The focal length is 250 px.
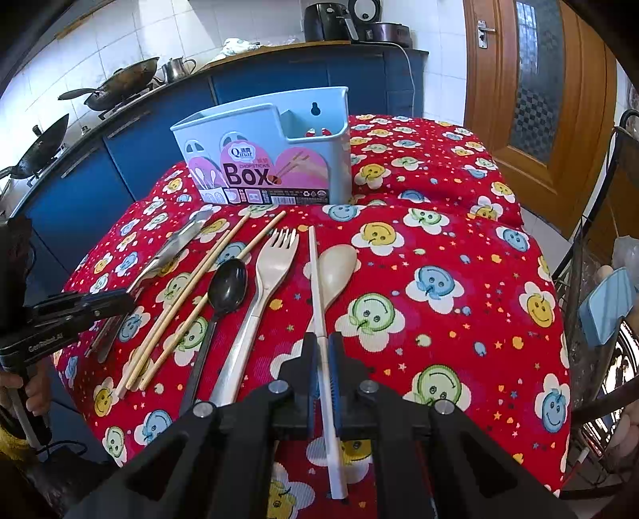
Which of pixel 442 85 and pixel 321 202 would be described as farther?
pixel 442 85

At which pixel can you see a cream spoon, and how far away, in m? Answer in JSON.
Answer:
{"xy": [336, 272], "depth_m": 0.164}

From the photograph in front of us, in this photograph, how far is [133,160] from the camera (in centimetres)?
52.5

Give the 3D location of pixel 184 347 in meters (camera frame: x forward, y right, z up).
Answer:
(0.146, -0.094, -0.049)

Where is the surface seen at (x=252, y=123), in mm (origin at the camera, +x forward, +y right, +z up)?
(174, -58, 132)

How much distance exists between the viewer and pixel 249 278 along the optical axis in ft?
0.589

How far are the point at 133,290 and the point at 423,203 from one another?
29.1 centimetres

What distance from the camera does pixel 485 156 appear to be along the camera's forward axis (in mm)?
276

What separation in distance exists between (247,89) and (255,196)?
2.246 feet

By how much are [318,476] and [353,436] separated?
0.060 m

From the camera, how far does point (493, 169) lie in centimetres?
24.7

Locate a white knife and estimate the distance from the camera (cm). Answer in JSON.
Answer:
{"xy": [318, 305], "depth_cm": 14.3}

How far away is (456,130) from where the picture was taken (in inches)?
13.64

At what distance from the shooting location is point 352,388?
7.4cm

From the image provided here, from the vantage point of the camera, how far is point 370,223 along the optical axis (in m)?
0.198

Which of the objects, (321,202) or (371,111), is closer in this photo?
(321,202)

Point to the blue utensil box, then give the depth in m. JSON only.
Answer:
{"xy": [272, 160], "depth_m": 0.204}

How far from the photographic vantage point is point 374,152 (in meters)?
0.285

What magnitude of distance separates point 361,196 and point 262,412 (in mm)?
251

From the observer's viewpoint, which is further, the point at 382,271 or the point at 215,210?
the point at 215,210
